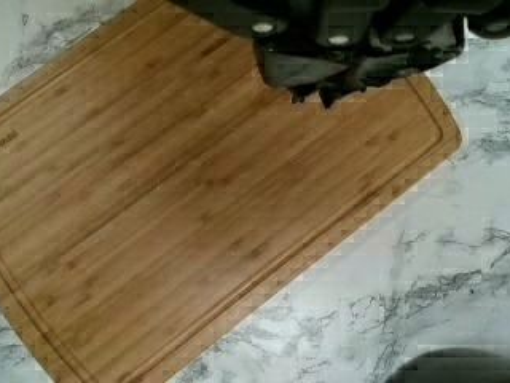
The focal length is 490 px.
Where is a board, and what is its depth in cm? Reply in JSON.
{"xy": [185, 208], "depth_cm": 43.1}
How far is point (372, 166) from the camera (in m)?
0.431
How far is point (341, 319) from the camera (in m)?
0.427
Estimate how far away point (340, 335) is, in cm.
42.6
